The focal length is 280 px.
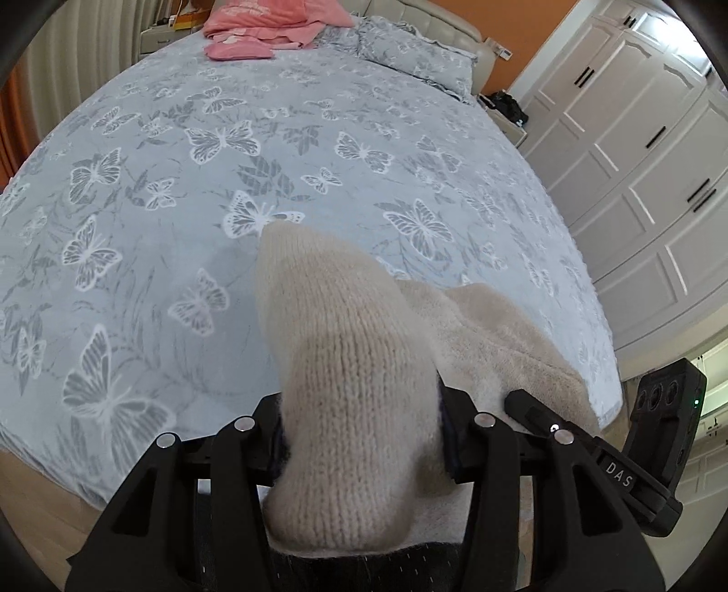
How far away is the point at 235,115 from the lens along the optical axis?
1.478ft

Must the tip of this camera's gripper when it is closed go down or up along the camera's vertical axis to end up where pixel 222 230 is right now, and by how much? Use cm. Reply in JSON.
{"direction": "up", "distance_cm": 12.4}

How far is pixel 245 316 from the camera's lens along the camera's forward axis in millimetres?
298

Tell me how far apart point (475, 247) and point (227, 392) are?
48.7 centimetres

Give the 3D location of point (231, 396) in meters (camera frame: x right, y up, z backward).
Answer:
(-0.135, -0.102, -0.252)

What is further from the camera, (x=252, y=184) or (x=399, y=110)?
(x=399, y=110)

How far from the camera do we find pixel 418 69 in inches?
41.11

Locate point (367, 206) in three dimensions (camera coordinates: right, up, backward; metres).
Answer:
(0.006, 0.152, -0.453)

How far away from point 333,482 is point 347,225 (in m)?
0.381

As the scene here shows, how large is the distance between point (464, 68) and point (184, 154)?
1.552m

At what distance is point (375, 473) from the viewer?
0.226ft

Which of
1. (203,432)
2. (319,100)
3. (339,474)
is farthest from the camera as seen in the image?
(319,100)

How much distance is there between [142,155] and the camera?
325 millimetres

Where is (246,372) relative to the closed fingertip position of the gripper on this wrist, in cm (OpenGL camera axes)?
(-12.4, -4.4, -14.0)

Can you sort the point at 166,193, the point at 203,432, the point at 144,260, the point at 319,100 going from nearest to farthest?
the point at 203,432, the point at 144,260, the point at 166,193, the point at 319,100

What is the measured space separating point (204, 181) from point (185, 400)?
1.025ft

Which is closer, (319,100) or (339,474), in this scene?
(339,474)

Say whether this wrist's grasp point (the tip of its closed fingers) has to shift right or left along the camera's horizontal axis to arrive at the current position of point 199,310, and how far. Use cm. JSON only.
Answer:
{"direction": "left", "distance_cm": 18.5}

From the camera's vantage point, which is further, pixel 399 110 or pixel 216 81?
pixel 399 110

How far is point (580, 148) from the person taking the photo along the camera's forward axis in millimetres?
1260

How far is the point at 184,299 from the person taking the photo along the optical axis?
0.275 m

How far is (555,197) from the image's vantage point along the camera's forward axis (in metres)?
1.516

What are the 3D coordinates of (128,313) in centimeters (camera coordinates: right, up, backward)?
(-27.0, -1.8, -23.6)

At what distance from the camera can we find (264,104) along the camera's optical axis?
50.4 cm

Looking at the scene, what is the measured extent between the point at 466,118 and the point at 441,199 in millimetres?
809

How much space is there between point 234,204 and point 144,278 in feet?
0.543

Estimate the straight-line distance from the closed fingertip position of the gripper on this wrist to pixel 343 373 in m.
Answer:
0.045
